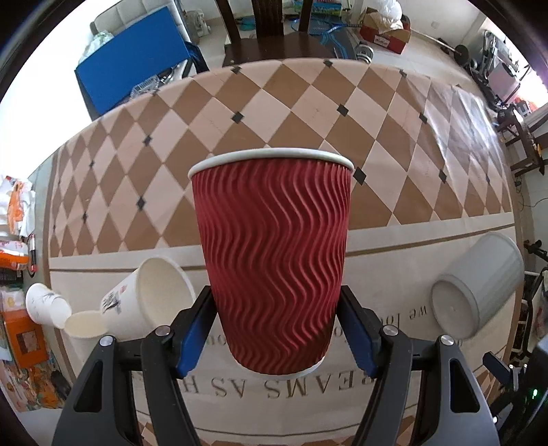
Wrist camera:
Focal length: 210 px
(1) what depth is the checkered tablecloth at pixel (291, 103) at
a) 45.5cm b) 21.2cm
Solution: b
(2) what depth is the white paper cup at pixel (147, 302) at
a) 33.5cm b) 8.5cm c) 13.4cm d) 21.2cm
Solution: c
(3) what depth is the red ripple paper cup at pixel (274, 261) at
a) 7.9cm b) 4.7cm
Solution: a
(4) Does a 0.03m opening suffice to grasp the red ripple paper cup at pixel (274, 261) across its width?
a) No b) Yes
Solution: a
